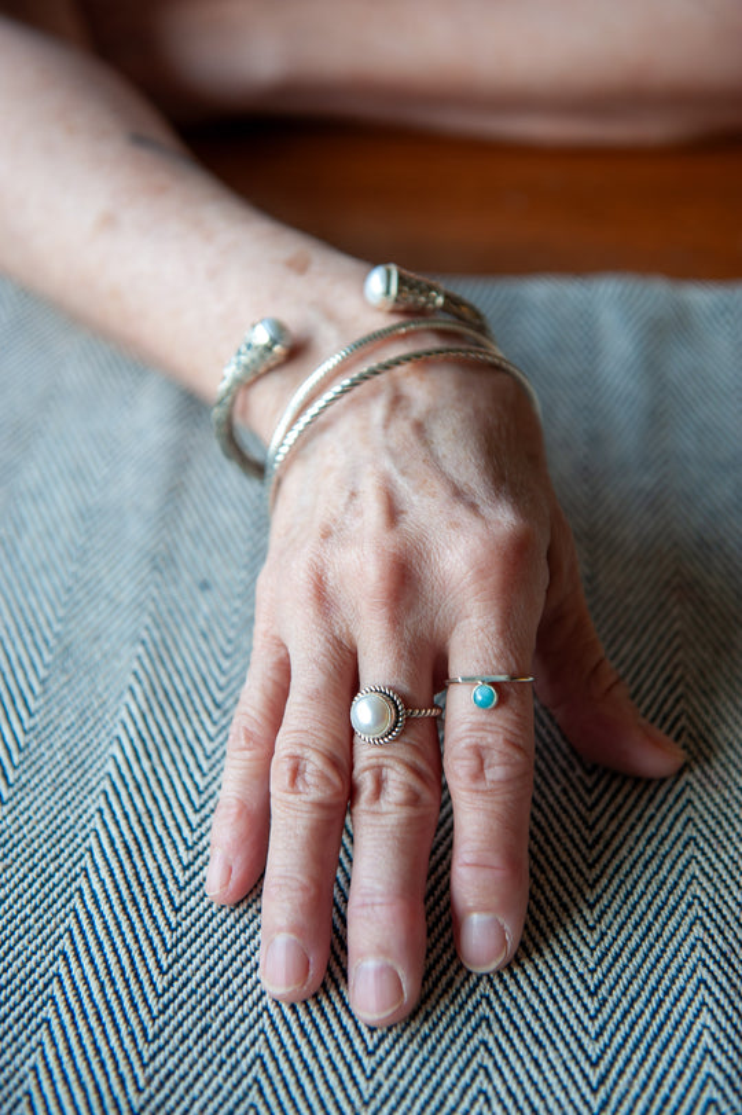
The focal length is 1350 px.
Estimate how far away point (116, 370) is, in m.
0.43
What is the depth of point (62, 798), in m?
0.32
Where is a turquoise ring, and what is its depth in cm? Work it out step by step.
Pixel: (487, 686)
Endpoints: (447, 686), (533, 679)
Span in the image = sqrt((533 - 447)**2 + (686 - 679)**2) = 86 px
Real span ~ 1.9 cm
Depth = focal length * real span / span in the image = 1350 * 1.9 / 86 = 29.8 cm
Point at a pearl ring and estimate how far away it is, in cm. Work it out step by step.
Pixel: (382, 714)
Endpoints: (351, 716), (440, 711)
Span in the image = sqrt((440 - 351)**2 + (716 - 711)**2) = 89 px
Real span ~ 2.0 cm
Depth = focal length * real span / span in the image = 1350 * 2.0 / 89 = 30.3 cm
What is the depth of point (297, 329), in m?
0.36
